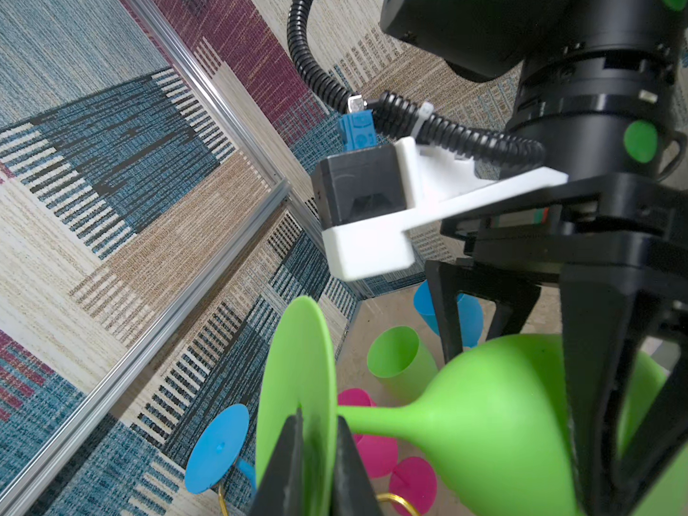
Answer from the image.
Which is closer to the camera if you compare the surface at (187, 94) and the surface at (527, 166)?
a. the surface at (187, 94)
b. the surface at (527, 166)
b
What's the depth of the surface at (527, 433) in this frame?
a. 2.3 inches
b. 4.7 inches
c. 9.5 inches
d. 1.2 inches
b
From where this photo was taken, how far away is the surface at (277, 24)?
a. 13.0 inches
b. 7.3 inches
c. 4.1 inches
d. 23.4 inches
d
